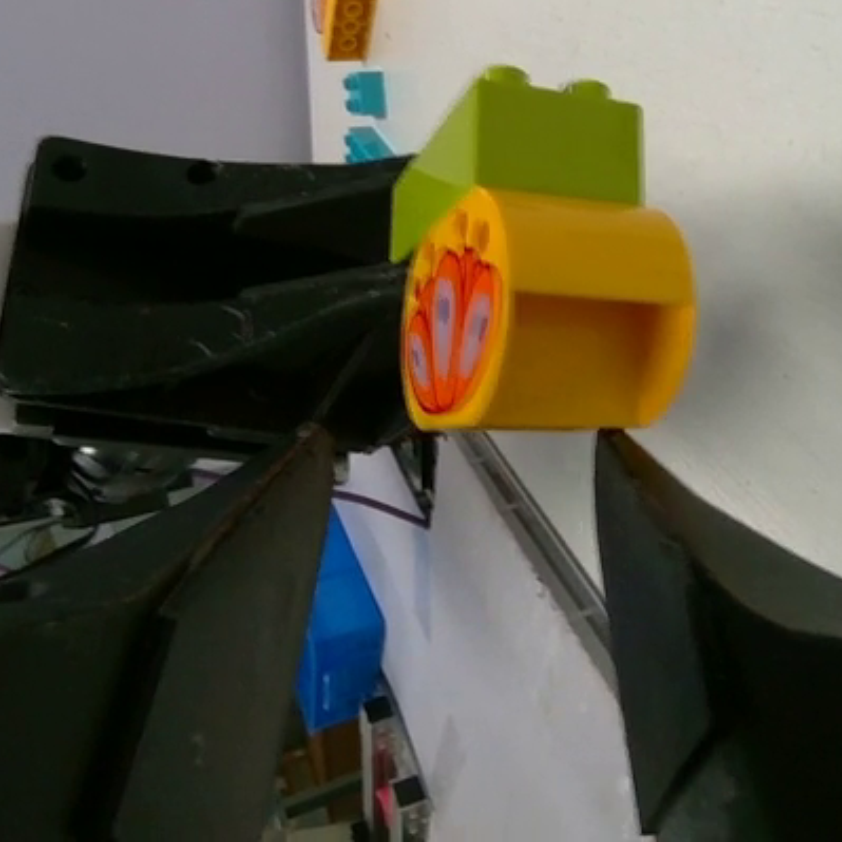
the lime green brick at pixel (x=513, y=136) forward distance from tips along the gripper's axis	0.030 meters
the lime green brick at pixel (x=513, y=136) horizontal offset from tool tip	0.009 meters right
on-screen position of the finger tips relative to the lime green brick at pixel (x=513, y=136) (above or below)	below
